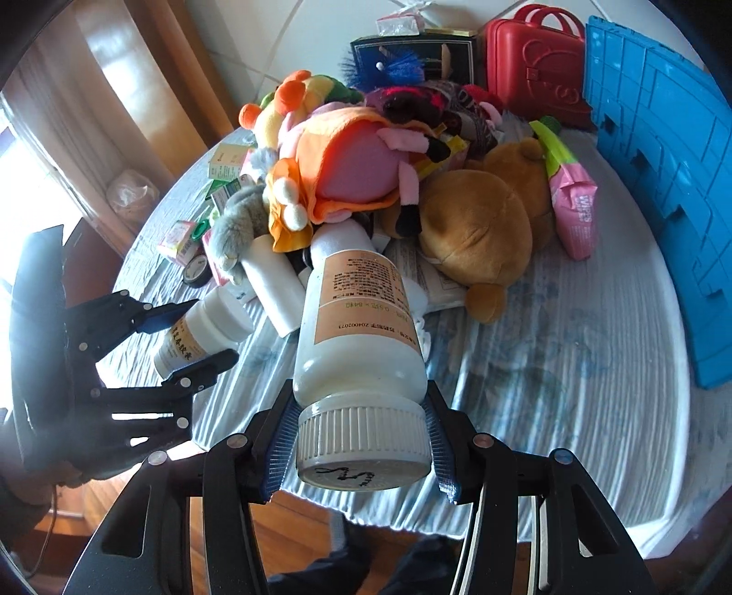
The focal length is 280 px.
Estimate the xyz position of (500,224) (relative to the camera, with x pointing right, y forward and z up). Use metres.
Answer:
(0.115, 0.205, 0.073)

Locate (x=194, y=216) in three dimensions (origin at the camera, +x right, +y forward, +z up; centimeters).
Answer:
(-33.4, 47.4, 19.3)

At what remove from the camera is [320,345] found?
9.3cm

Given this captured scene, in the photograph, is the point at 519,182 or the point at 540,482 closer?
the point at 540,482

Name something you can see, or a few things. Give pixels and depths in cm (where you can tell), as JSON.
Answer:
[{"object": "taller white bottle", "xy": [361, 320], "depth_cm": 9.6}, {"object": "blue container", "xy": [663, 182]}]

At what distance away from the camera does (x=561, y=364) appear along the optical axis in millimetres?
222

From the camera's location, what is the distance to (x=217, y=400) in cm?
28.4

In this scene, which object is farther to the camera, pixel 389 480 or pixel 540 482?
pixel 389 480

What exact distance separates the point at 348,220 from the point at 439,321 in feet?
0.425

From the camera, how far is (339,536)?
0.714 m

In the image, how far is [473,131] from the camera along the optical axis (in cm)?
23.4

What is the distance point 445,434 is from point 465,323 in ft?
0.654

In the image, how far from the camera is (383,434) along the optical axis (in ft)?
0.255

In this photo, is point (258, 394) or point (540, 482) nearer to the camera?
point (540, 482)

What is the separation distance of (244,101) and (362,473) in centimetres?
107.6

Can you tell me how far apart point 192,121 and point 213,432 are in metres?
0.950

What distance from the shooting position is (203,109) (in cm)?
64.5

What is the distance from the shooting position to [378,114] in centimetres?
17.2
